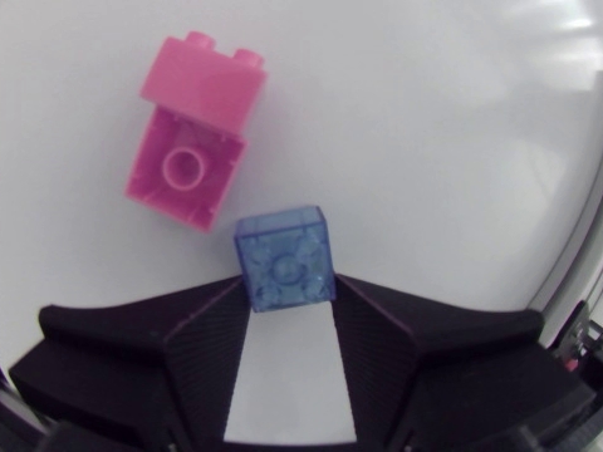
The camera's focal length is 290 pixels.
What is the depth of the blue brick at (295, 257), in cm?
10.0
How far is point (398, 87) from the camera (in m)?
0.104
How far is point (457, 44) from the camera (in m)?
0.101
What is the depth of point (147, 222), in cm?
10.6
